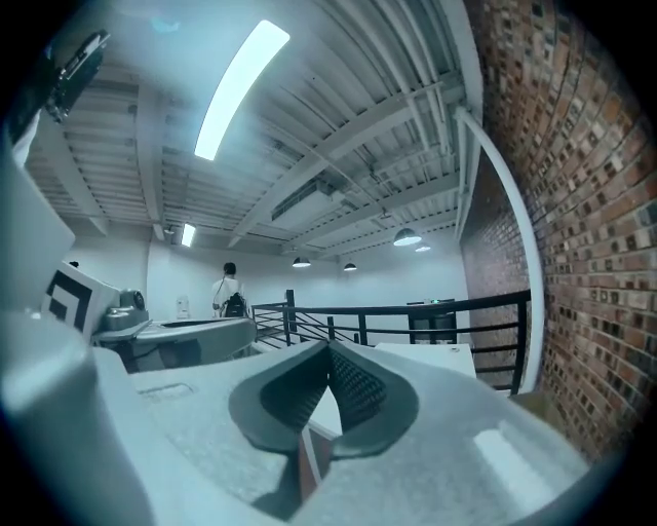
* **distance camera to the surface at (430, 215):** 4.07 meters
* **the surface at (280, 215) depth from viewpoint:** 2.82 meters
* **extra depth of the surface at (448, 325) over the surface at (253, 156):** 3.35 meters
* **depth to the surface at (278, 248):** 5.56 meters
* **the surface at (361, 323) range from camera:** 1.55 meters
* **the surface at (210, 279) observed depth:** 3.70 meters
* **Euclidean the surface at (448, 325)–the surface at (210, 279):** 8.32 meters
